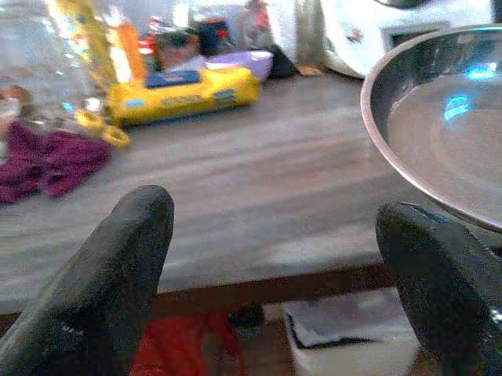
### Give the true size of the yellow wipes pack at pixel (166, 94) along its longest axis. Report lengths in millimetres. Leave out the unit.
232

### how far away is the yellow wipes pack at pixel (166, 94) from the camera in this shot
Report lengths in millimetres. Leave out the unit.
481

